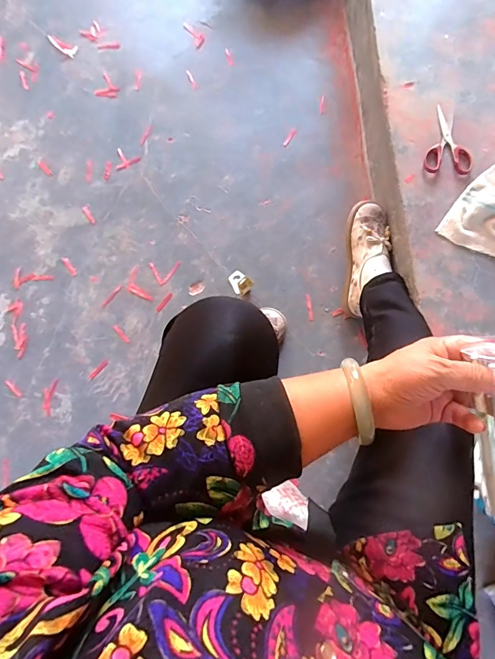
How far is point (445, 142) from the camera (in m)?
0.738
